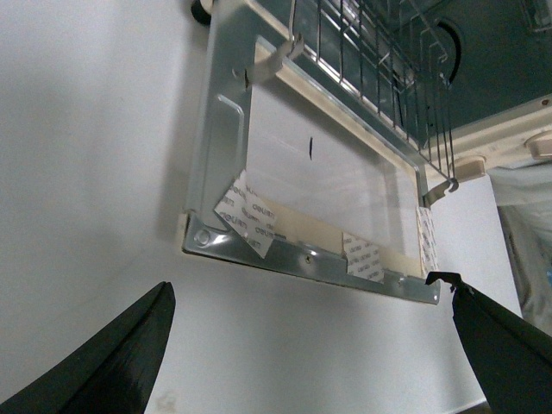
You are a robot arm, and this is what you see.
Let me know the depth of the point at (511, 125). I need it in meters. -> 0.307 m
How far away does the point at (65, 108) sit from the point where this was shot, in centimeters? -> 16.0 cm
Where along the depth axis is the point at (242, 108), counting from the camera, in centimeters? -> 17.8 cm
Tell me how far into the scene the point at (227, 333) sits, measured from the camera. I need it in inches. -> 7.6 in
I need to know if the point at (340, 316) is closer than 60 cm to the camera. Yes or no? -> yes
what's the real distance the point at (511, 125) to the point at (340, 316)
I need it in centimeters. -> 23.0 cm
